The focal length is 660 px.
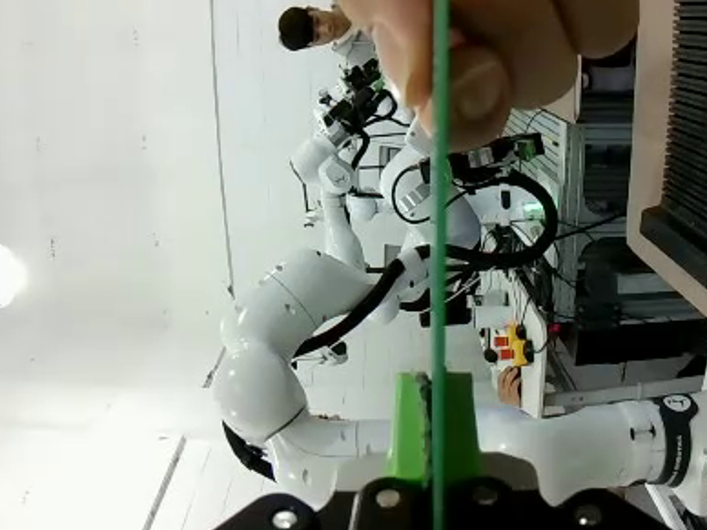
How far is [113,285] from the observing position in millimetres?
5793

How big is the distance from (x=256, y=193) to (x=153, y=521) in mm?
2996

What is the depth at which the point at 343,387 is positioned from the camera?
15.538 feet

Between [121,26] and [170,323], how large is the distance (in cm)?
265.2

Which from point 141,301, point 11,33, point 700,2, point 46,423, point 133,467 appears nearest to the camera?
point 700,2

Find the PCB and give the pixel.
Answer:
[438,179]

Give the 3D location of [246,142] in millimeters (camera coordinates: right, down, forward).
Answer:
(-903, -1014, 5398)

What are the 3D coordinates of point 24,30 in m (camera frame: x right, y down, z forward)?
(-2.832, -1.932, 4.848)

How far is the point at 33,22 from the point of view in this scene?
483.2 cm

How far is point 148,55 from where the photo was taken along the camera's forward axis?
503.9 cm

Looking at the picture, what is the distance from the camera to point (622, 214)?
1.756 m

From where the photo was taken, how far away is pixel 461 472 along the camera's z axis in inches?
4.63

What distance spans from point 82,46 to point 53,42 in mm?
274

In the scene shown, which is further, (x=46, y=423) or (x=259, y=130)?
(x=259, y=130)

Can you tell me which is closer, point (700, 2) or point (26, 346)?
point (700, 2)

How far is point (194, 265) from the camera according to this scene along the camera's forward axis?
579.7 centimetres

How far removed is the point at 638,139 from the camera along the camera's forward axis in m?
0.810

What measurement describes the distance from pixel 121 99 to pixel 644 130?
5110 mm
